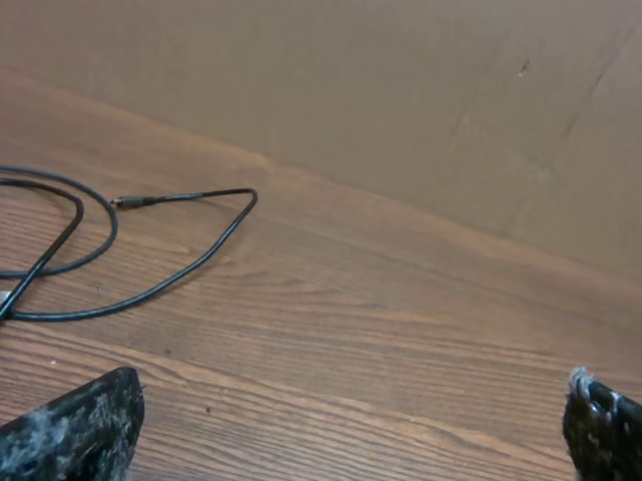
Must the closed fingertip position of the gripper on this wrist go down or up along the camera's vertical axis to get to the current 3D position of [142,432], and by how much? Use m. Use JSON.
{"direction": "down", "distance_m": 0.072}

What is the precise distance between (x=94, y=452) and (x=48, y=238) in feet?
1.043

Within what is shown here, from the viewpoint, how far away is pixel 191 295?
346 millimetres

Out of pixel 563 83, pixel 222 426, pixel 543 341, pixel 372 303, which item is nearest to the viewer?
pixel 222 426

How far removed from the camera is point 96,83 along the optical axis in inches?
22.89

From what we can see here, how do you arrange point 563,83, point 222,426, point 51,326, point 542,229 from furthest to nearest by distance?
point 542,229 > point 563,83 > point 51,326 > point 222,426

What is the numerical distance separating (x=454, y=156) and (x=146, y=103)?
41.8 cm

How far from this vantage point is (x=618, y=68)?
0.521 meters

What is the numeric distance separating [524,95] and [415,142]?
154 millimetres

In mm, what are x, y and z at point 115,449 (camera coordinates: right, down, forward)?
(-40, 41, 89)

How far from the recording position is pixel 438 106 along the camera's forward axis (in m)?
0.563

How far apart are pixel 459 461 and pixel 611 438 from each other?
0.246 metres

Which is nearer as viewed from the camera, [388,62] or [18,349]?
[18,349]

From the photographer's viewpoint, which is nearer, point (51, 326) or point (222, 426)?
point (222, 426)

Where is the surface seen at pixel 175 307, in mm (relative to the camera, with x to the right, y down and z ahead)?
(-106, 50, 330)

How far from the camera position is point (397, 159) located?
0.603 m

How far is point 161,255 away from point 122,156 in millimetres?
175

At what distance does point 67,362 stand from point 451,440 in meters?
0.254

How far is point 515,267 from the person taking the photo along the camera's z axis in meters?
0.568

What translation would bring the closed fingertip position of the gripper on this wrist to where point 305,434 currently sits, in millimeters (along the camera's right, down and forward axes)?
(-17, 88, 178)

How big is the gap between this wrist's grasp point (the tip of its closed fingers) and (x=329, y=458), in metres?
0.197

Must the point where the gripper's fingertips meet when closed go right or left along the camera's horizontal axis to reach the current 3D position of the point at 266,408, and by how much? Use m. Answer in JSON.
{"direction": "left", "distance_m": 0.042}

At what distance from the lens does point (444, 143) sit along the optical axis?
0.586m

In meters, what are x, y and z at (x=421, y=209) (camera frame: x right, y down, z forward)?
(0.150, -0.046, 0.631)

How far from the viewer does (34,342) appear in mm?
274

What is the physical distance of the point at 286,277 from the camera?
0.401 meters

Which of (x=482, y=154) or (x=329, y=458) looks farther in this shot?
(x=482, y=154)
